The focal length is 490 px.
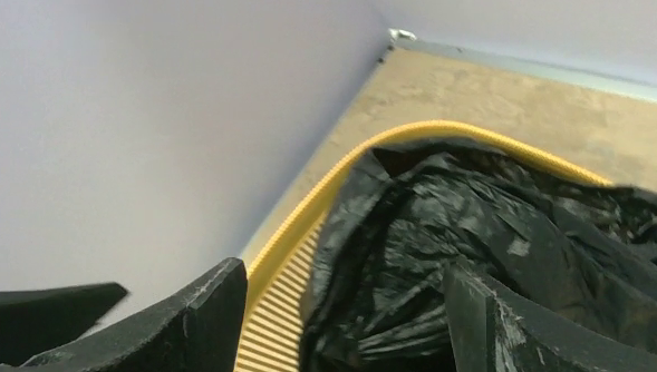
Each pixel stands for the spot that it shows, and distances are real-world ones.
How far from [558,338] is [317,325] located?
148mm

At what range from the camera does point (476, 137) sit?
0.951 feet

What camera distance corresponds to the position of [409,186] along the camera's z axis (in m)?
0.231

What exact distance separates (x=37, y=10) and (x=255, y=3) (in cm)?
27.3

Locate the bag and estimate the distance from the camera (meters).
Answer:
(502,243), 0.200 meters

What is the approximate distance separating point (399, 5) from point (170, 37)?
1.225 feet

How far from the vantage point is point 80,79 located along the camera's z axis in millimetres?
577

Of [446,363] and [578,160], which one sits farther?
[578,160]

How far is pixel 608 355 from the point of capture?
7.0cm

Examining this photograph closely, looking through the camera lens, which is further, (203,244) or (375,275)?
(203,244)

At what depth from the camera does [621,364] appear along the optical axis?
2.55 inches

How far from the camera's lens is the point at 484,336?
104mm

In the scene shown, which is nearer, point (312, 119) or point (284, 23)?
point (284, 23)

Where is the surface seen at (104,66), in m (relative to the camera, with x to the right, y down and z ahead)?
(-0.264, -0.141, 0.590)

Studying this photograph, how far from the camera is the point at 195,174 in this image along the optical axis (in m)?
0.716

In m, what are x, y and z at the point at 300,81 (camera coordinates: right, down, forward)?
(-0.044, -0.166, 0.790)

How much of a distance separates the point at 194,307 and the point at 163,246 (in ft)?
2.157

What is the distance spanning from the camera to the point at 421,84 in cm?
76.3
